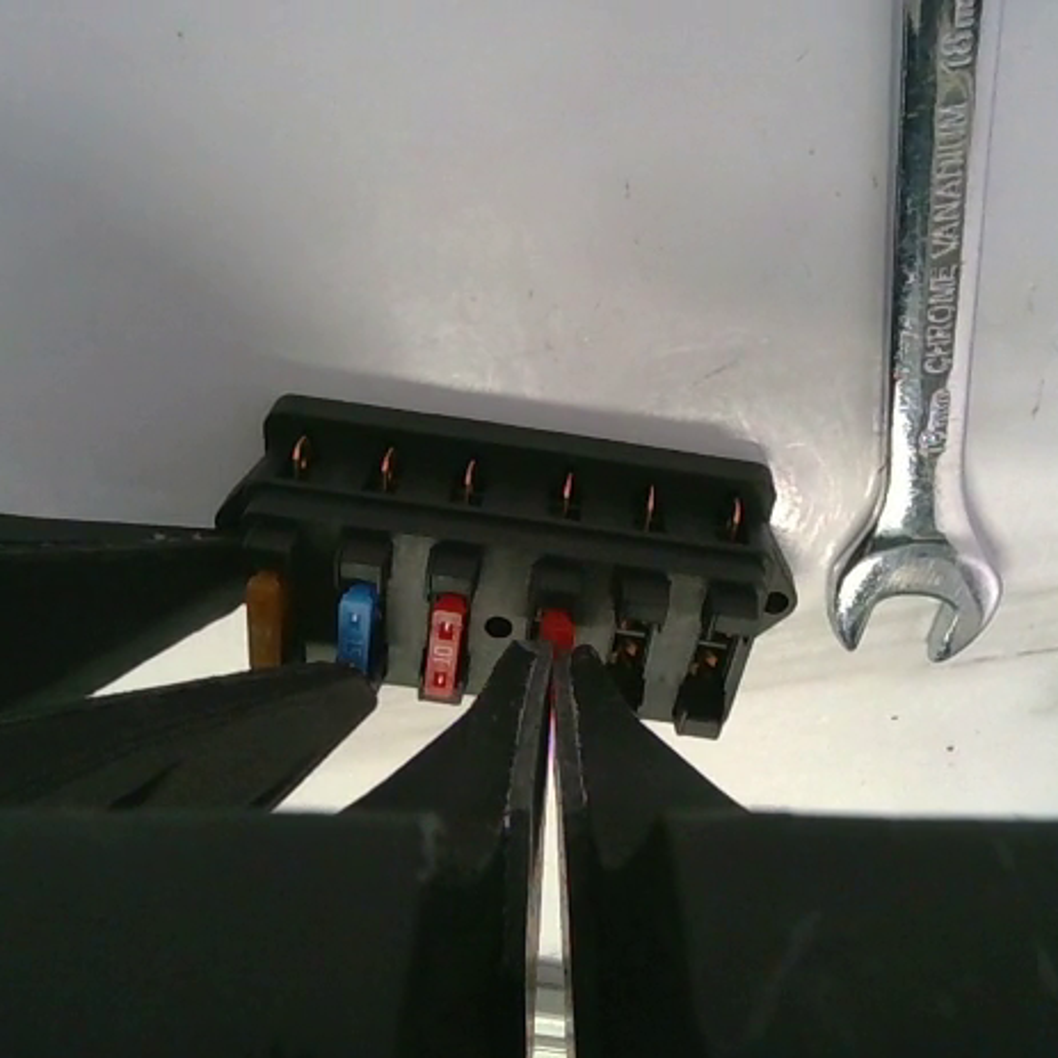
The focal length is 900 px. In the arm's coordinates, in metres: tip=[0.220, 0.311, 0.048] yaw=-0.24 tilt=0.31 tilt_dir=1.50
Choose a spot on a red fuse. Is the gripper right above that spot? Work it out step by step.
Red fuse: pixel (442, 684)
Going straight down, the gripper lands at: (539, 627)
Offset right in the picture: about -0.018 m
Offset up in the picture: about -0.013 m
Picture right, in the arm's axes = (cos(yaw), sin(yaw)) = (cos(-0.24), sin(-0.24)) = (0.971, -0.238)
Picture up, in the arm's axes = (-sin(yaw), cos(yaw)) = (0.238, 0.971)
Move = offset right * picture right + offset up * picture up = -0.018 * (0.971, -0.238) + (-0.013) * (0.238, 0.971) = (-0.021, -0.008) m
New position = tip + move = (0.220, 0.311) + (-0.021, -0.008) = (0.199, 0.303) m
Distance to move = sqrt((-0.021)^2 + (-0.008)^2) = 0.022 m
Lined up (within 0.02 m)? 0.022 >= 0.02, so no
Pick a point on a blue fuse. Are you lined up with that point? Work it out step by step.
Blue fuse: pixel (362, 599)
Going straight down, the gripper lands at: (539, 627)
Offset right in the picture: about -0.029 m
Offset up in the picture: about 0.006 m
Picture right, in the arm's axes = (cos(yaw), sin(yaw)) = (cos(-0.24), sin(-0.24)) = (0.971, -0.238)
Picture up, in the arm's axes = (-sin(yaw), cos(yaw)) = (0.238, 0.971)
Move = offset right * picture right + offset up * picture up = -0.029 * (0.971, -0.238) + 0.006 * (0.238, 0.971) = (-0.027, 0.013) m
New position = tip + move = (0.220, 0.311) + (-0.027, 0.013) = (0.193, 0.324) m
Distance to move = sqrt((-0.027)^2 + 0.013^2) = 0.030 m
Lined up (within 0.02 m)? 0.030 >= 0.02, so no
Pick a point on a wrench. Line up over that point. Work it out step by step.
Wrench: pixel (915, 547)
Going straight down, the gripper lands at: (539, 627)
Offset right in the picture: about 0.072 m
Offset up in the picture: about 0.002 m
Picture right, in the arm's axes = (cos(yaw), sin(yaw)) = (cos(-0.24), sin(-0.24)) = (0.971, -0.238)
Picture up, in the arm's axes = (-sin(yaw), cos(yaw)) = (0.238, 0.971)
Move = offset right * picture right + offset up * picture up = 0.072 * (0.971, -0.238) + 0.002 * (0.238, 0.971) = (0.070, -0.015) m
New position = tip + move = (0.220, 0.311) + (0.070, -0.015) = (0.290, 0.296) m
Distance to move = sqrt(0.070^2 + (-0.015)^2) = 0.072 m
Lined up before moving (within 0.02 m)? 0.072 >= 0.02, so no
